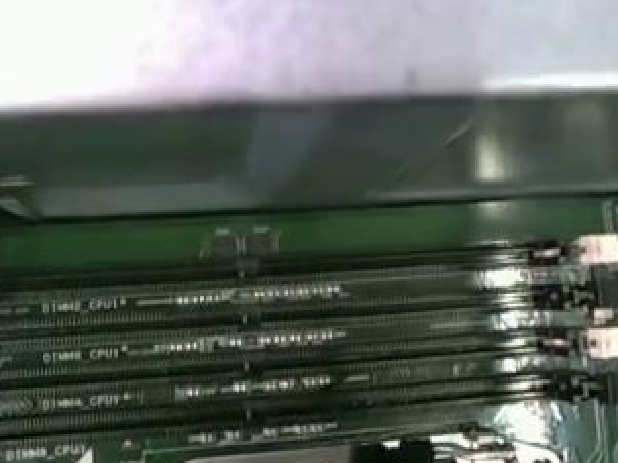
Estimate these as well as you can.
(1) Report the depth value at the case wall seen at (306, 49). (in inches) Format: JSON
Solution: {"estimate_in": 1.6}
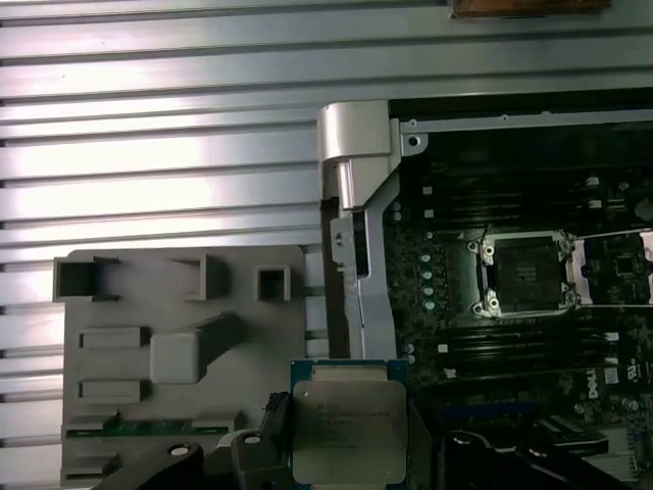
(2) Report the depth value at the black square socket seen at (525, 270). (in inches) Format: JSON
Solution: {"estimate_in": 14.1}
